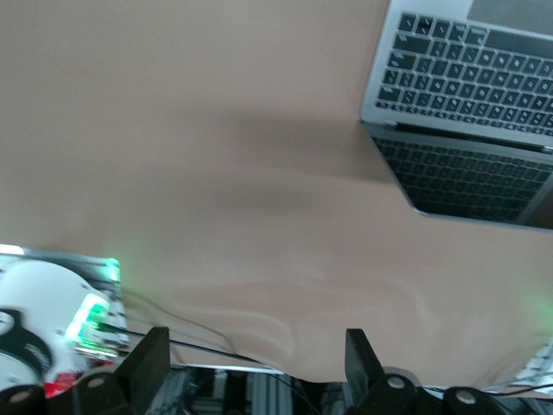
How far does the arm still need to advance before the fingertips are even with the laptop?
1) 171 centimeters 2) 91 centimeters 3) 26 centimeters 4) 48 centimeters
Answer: 3)
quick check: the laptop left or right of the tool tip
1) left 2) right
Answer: 2)
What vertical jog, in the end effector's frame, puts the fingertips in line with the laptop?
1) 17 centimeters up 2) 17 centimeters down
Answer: 1)
